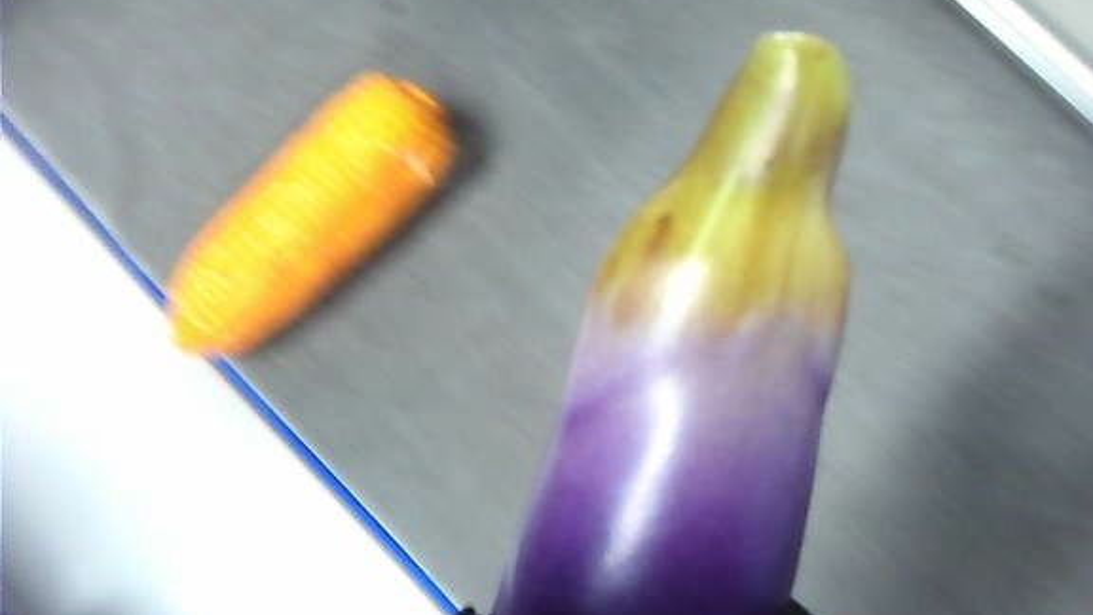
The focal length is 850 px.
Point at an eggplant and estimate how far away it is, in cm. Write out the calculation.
Position in the image: (665, 545)
Edge pixels: (555, 446), (811, 488)
Size in pixels = sqrt((811 - 555)^2 + (488 - 446)^2) = 259 px
Real size: about 3.2 cm
Depth = focal length * real size / size in pixels = 850 * 3.2 / 259 = 10.5 cm
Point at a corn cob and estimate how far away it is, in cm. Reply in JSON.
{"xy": [314, 209], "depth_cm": 32.4}
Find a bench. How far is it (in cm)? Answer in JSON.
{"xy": [987, 450], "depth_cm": 33.5}
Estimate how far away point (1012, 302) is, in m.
0.342
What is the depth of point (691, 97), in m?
0.359
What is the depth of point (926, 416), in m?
0.338
